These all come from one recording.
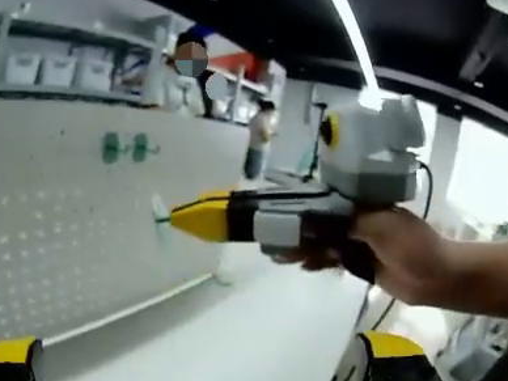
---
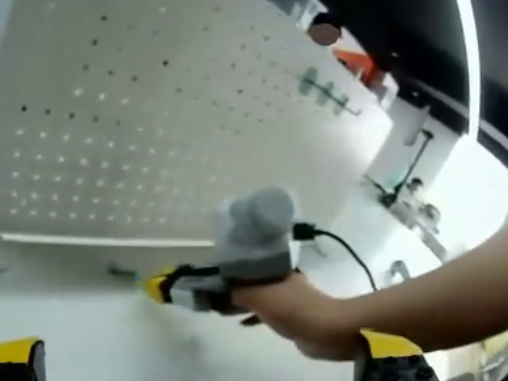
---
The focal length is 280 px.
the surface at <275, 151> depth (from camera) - 42.9 cm
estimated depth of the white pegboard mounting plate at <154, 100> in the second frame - 27.3 cm
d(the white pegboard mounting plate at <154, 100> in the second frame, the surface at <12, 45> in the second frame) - 16.2 cm
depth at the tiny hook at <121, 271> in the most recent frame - 32.0 cm
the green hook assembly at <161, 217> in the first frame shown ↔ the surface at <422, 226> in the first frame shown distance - 19.8 cm
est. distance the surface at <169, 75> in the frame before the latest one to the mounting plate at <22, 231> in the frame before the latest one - 158.8 cm
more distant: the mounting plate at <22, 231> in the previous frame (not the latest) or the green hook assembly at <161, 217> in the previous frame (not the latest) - The mounting plate
